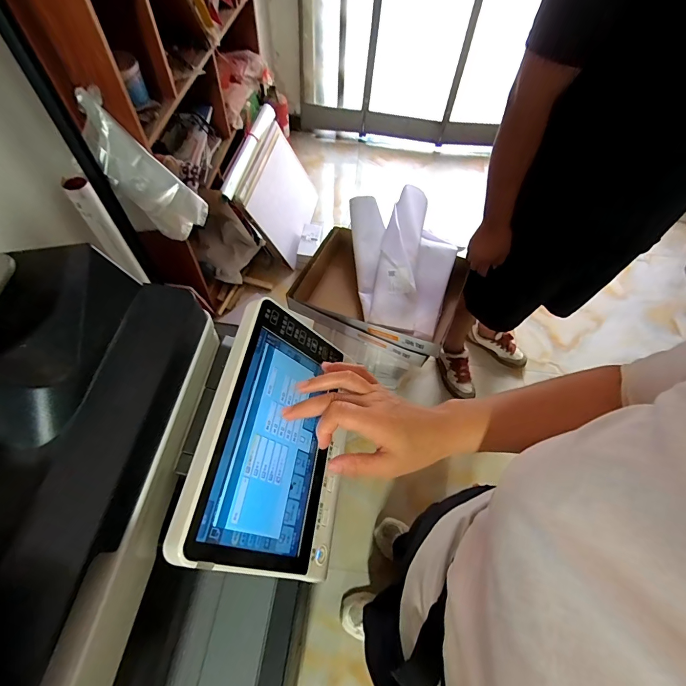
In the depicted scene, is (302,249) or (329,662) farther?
(302,249)

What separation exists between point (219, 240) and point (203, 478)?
1423mm

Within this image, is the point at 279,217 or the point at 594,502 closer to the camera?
the point at 594,502

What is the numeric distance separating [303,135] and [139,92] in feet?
5.36

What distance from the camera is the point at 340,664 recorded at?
1.08m

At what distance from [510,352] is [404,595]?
135.8cm

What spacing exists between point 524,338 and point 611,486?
1.63 metres

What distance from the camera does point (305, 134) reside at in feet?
8.43

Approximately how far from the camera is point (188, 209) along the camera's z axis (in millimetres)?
1187

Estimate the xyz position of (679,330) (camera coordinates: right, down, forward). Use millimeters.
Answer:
(1607, -60, 1760)

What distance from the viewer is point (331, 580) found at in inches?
45.07

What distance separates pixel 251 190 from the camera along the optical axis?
1689 millimetres

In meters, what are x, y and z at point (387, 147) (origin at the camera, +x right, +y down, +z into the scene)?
(0.311, -1.359, 2.566)

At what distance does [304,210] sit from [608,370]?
1857mm

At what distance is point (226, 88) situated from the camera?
166.2 cm

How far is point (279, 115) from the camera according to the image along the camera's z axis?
80.51 inches

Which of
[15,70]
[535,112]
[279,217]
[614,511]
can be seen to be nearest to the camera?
[614,511]

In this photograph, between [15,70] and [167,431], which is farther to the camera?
[15,70]

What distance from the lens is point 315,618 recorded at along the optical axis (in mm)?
1085

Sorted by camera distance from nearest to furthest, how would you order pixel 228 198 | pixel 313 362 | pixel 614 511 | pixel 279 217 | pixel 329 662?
pixel 614 511, pixel 313 362, pixel 329 662, pixel 228 198, pixel 279 217

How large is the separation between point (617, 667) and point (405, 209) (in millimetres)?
1181

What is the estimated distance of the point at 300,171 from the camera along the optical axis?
2.12 meters

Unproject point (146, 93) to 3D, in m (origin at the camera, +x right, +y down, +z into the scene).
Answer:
(-0.598, -0.762, 1.124)
